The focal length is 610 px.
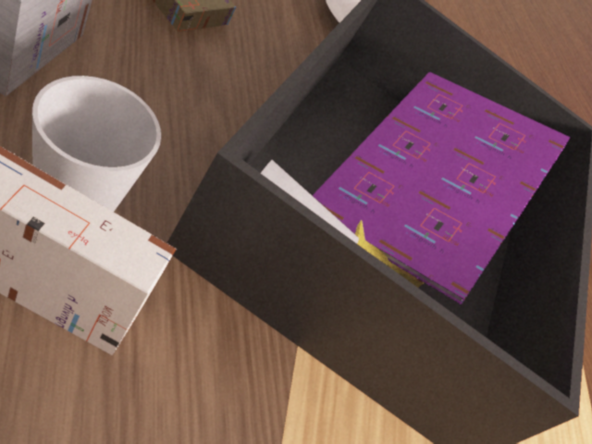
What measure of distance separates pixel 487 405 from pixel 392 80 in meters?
0.435

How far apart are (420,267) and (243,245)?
0.535 feet

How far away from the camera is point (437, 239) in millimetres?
540

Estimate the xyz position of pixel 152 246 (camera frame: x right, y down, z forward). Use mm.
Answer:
(-88, 15, 375)

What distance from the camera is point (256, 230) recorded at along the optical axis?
431 mm

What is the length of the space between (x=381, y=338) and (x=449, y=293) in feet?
0.322

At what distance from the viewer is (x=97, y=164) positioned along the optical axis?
18.87 inches

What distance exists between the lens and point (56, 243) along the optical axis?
0.349 metres

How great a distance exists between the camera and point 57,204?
0.361 metres

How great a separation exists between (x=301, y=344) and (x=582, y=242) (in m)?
0.269

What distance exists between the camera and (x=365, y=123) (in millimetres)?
709

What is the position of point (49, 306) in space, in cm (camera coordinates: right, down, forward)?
(-16.1, 5.5, 39.8)

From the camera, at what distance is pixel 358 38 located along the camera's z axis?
73.8 centimetres

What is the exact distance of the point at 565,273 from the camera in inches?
21.25

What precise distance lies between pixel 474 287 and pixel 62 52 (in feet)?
1.506

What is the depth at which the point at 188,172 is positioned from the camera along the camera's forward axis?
0.545m

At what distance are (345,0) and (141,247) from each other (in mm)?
602

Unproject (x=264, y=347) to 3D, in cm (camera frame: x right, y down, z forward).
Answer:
(-2.5, 9.7, 47.7)
